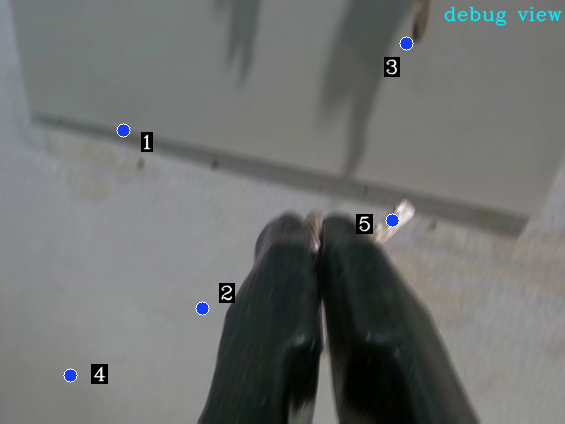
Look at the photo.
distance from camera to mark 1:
21.5 centimetres
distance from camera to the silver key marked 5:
13.6 centimetres
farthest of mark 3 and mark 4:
mark 4
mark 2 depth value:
24.2 centimetres
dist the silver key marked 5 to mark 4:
35.2 centimetres
